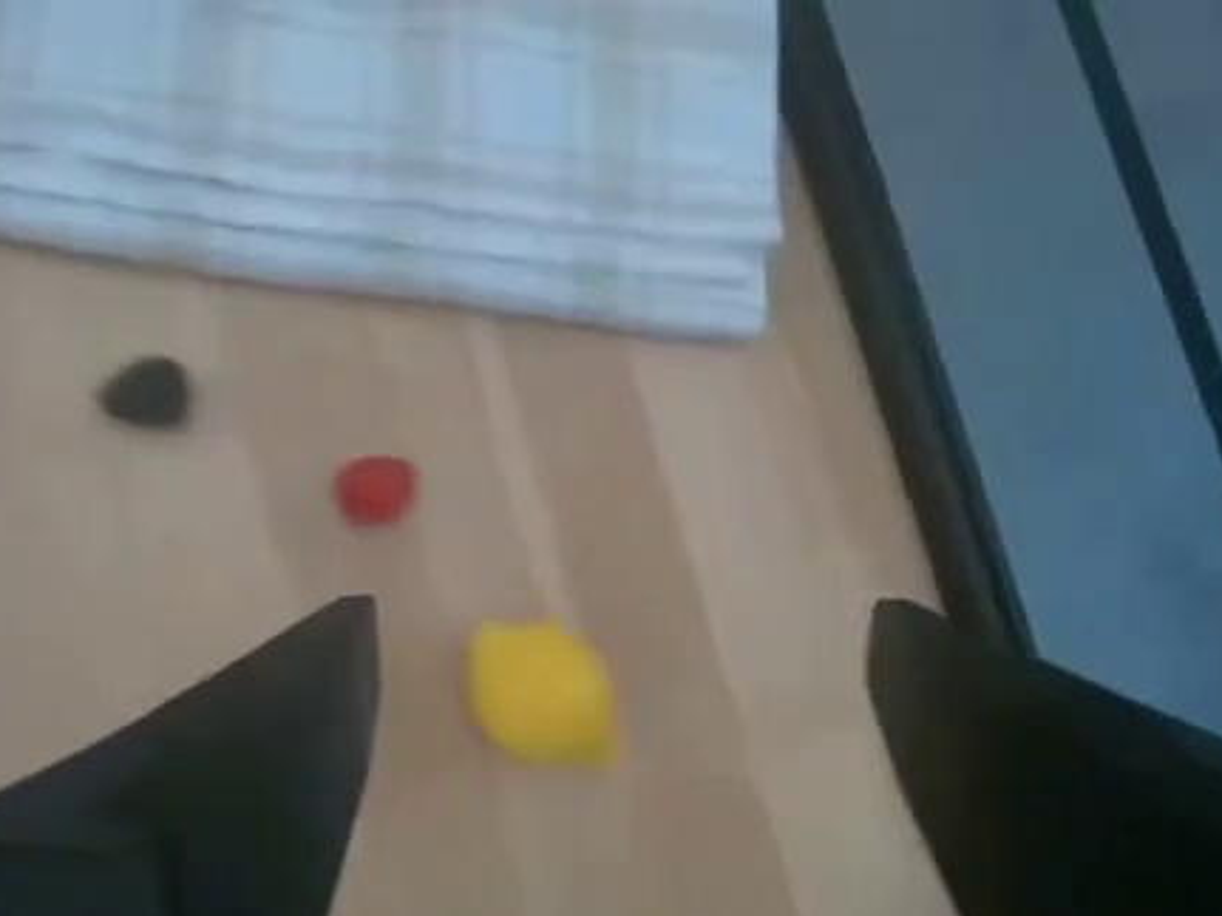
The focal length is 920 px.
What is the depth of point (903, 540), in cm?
36.2
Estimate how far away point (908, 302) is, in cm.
35.8
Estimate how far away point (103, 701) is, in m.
0.29
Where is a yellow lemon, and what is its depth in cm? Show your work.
Pixel: (540, 690)
Endpoints: (466, 691), (616, 691)
Size in pixels = 616 − 466 = 150 px
True size ≈ 4.8 cm
Distance from the camera = focal length × true size / size in pixels = 920 × 4.8 / 150 = 29.4 cm
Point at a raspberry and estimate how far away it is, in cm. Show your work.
Pixel: (375, 489)
Endpoints: (335, 492), (415, 492)
Size in pixels = 415 − 335 = 80 px
True size ≈ 2.6 cm
Distance from the camera = focal length × true size / size in pixels = 920 × 2.6 / 80 = 29.9 cm
